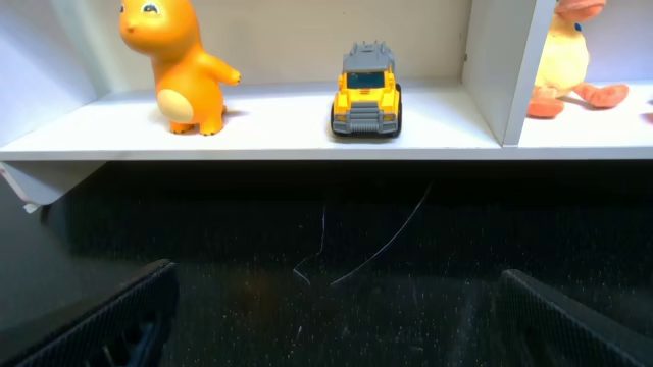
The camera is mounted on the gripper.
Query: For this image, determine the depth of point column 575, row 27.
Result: 315 millimetres
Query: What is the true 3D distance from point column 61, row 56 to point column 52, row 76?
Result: 33 millimetres
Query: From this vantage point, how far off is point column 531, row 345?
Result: 82 millimetres
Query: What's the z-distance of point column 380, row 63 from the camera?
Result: 286 millimetres
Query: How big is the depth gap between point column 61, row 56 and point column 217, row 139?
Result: 103 millimetres
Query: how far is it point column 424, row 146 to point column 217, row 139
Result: 206 millimetres
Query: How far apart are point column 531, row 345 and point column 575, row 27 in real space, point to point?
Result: 358 millimetres
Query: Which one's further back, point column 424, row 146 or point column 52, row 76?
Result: point column 52, row 76
